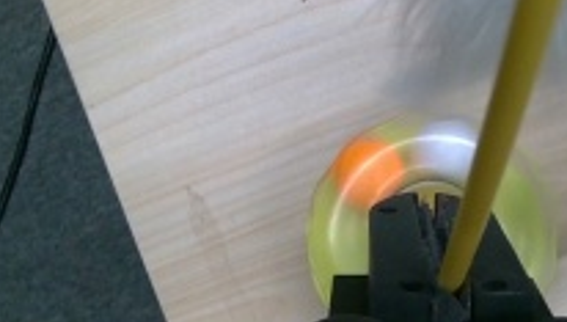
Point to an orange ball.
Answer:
[364, 163]

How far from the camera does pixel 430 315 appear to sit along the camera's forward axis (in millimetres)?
83

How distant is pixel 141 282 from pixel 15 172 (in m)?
0.260

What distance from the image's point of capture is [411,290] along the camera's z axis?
8.8cm

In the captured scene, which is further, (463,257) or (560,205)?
(560,205)

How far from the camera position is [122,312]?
0.924m

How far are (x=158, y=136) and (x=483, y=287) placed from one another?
0.687 feet

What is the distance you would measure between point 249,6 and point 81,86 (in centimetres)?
8.2

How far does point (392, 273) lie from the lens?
9.1cm

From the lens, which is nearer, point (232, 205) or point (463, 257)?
point (463, 257)

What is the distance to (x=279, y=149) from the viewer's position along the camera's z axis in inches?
10.34

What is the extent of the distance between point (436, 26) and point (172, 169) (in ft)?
0.426

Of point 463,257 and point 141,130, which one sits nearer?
point 463,257

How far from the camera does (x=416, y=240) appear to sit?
104mm

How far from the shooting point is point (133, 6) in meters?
0.284

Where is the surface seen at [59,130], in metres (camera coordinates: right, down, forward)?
(-0.336, -0.043, 0.980)

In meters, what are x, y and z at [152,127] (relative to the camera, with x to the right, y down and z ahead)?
(-0.055, -0.014, 0.274)

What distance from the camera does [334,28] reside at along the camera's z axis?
0.265 m
